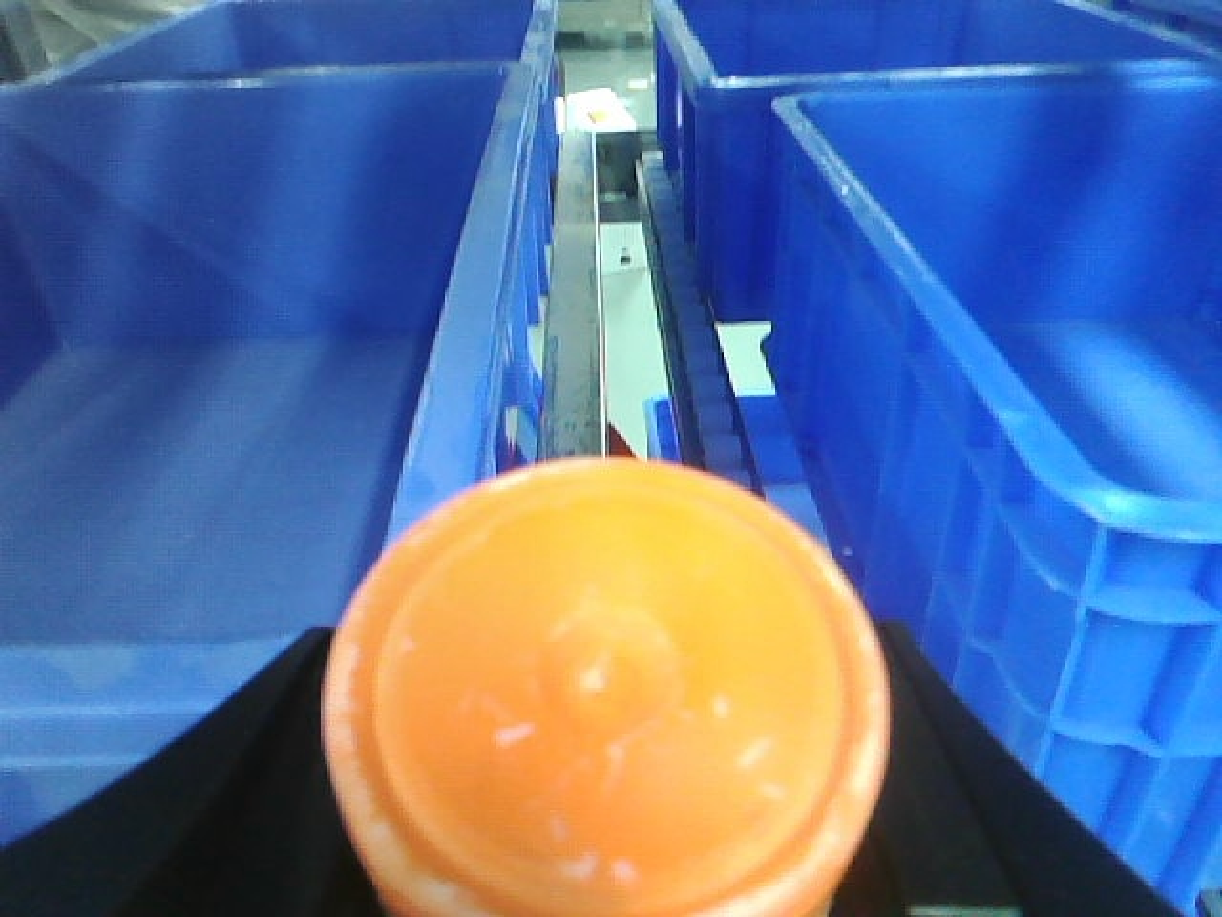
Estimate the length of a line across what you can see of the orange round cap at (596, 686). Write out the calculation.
Real span ≈ 4.9 cm
Opposite edges: (325, 686), (886, 686)
Apparent span = 886 − 325 = 561 px
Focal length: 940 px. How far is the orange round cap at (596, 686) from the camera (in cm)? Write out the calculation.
Depth = focal length × real span / apparent span = 940 × 4.9 / 561 = 8.2 cm
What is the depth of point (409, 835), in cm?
7.3
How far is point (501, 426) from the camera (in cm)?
26.7
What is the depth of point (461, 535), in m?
0.091
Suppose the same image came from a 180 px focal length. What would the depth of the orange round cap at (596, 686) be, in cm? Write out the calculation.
Depth = focal length × real span / apparent span = 180 × 4.9 / 561 = 1.6 cm
